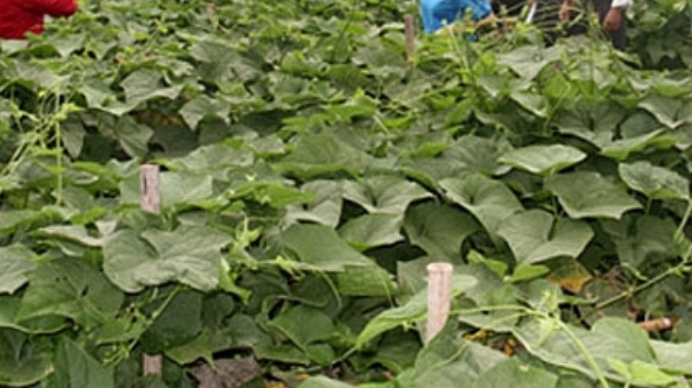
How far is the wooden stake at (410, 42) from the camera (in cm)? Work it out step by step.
Edges: (409, 13), (411, 64)
Physical span: about 21.0 cm
Span in pixels = sqrt((411 - 409)^2 + (64 - 13)^2) = 51 px
Focal length: about 1010 px
Distance from the camera = focal length * physical span / span in pixels = 1010 * 21.0 / 51 = 415.9 cm
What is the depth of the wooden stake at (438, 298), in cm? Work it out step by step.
Edges: (436, 261), (432, 340)
Physical span: about 14.1 cm
Span in pixels = sqrt((436 - 432)^2 + (340 - 261)^2) = 79 px
Distance from the camera = focal length * physical span / span in pixels = 1010 * 14.1 / 79 = 180.3 cm
